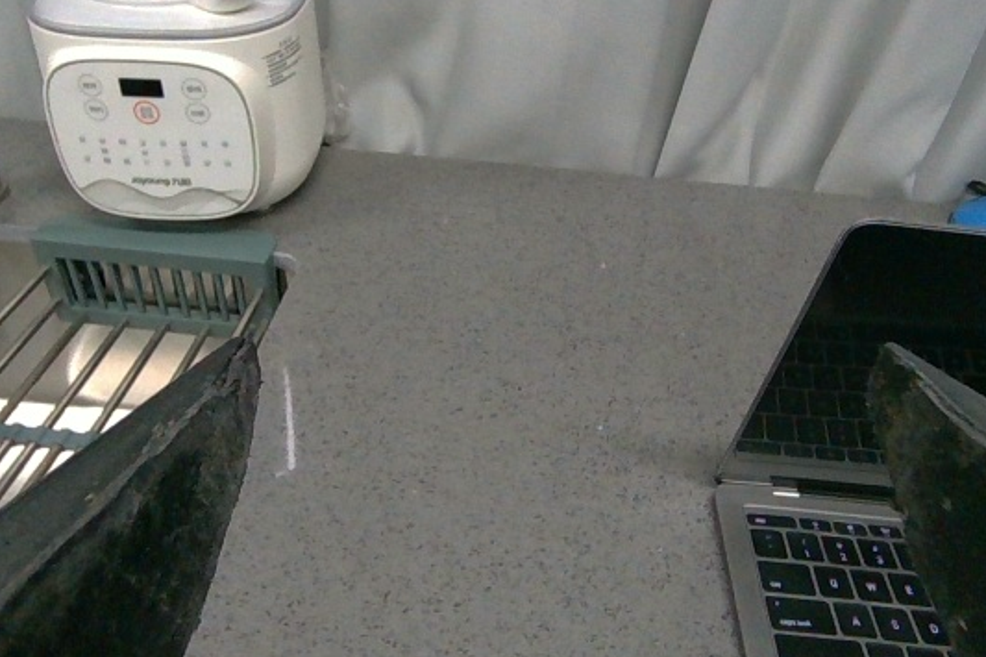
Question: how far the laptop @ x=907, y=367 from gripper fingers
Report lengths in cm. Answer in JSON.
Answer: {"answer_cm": 4.3}

